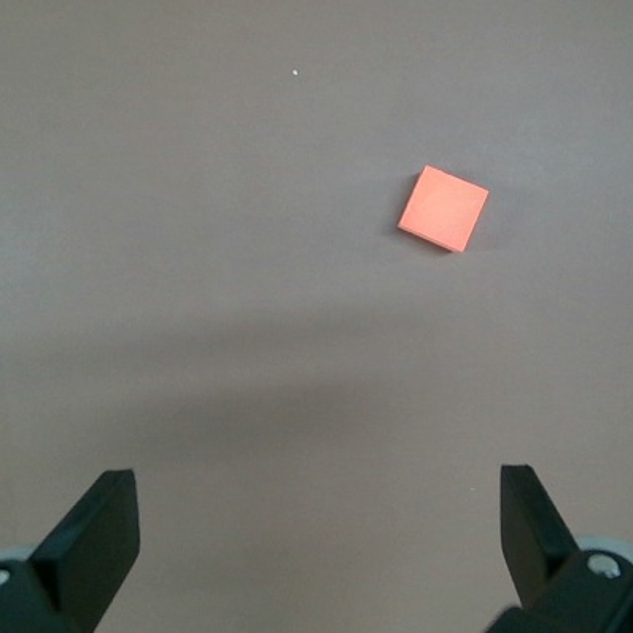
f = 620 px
open gripper how much for the small orange foam cube? Measure in inches. -> 2.6
Find the distance between the bare brown table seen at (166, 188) and the small orange foam cube seen at (444, 209). Measure in inches. -> 11.0
